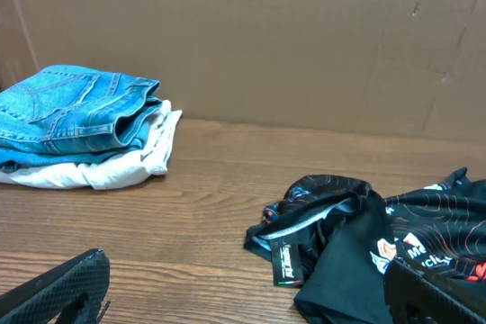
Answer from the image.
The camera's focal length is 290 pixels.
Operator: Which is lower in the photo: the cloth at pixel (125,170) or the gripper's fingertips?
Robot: the gripper's fingertips
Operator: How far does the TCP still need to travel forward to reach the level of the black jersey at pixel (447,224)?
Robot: 21.1cm
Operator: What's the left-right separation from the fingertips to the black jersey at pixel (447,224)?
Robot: right: 23.9cm
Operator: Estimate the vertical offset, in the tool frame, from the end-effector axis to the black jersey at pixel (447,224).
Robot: down: 14.9cm
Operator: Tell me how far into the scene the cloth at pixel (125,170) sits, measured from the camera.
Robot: 37.5cm
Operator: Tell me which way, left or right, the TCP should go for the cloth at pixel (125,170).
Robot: left
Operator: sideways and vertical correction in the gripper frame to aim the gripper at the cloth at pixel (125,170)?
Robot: left: 16.0cm, down: 10.2cm
